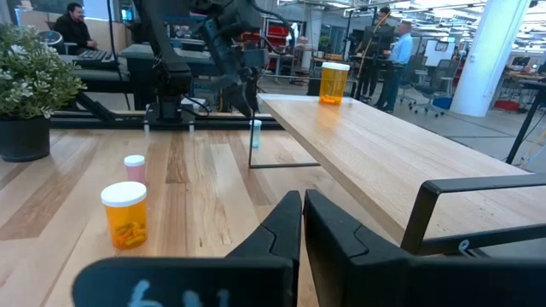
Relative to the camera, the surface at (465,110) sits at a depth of 3.94 m.
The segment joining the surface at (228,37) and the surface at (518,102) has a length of 5.41 m.
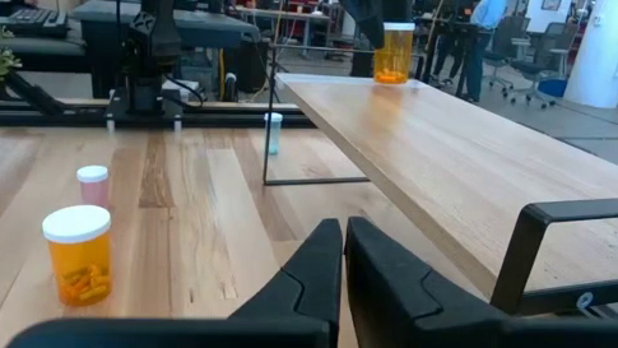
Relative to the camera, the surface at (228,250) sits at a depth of 0.41 m.
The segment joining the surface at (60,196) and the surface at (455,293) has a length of 0.50 m.
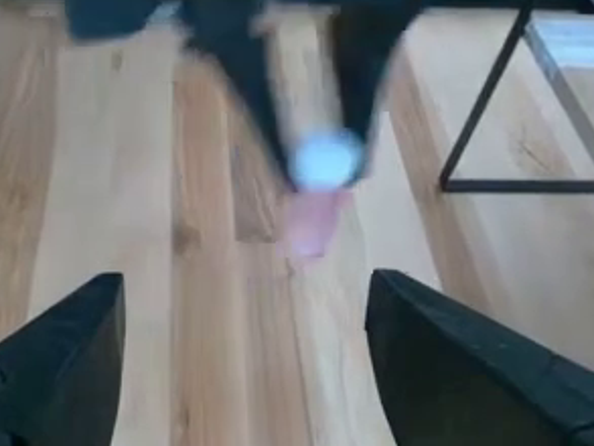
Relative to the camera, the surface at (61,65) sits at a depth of 0.53 m.
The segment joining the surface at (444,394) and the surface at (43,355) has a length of 0.05 m.
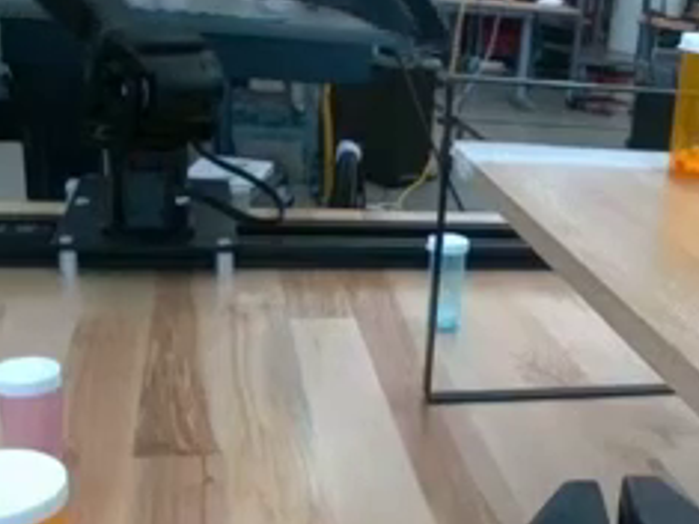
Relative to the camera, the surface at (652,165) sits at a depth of 0.48 m.
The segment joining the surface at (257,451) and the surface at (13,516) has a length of 0.19 m.
